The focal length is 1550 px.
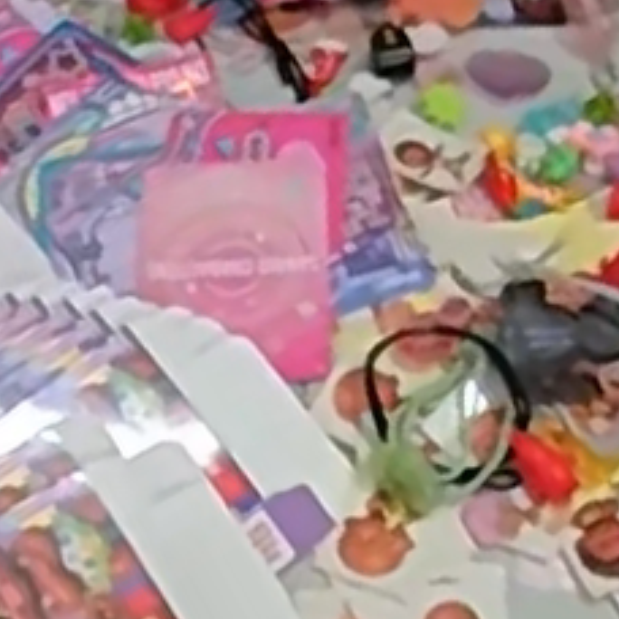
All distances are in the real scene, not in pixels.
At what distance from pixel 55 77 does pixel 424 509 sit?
217 millimetres

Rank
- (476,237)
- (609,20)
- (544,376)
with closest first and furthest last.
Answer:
(544,376) → (476,237) → (609,20)

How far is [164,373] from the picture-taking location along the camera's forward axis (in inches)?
17.69

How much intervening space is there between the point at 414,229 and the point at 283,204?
1.74 inches

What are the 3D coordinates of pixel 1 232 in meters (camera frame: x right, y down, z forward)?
(-0.093, -0.023, 0.465)

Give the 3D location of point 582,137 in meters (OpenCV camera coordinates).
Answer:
(0.096, -0.060, 0.551)

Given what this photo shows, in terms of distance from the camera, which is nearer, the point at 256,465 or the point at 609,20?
the point at 256,465

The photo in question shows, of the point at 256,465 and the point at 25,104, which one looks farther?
the point at 25,104

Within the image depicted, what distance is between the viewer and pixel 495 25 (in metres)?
0.60

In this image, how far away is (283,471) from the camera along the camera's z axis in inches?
17.86

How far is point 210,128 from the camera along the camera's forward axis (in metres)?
0.54

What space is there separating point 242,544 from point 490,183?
0.556 feet

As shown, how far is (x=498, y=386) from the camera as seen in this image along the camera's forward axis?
18.46 inches

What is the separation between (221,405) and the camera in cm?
45.2

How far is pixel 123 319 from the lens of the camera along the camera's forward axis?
0.46 meters

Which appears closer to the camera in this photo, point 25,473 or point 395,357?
point 25,473

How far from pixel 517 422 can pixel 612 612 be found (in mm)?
62

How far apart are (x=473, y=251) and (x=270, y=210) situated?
0.07 m

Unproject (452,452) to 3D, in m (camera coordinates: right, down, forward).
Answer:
(0.042, 0.043, 0.462)

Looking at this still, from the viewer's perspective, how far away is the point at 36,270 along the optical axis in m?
0.46

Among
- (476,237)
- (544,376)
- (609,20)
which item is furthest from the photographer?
(609,20)

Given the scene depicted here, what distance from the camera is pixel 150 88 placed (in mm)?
556

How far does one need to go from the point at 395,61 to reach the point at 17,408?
0.713ft
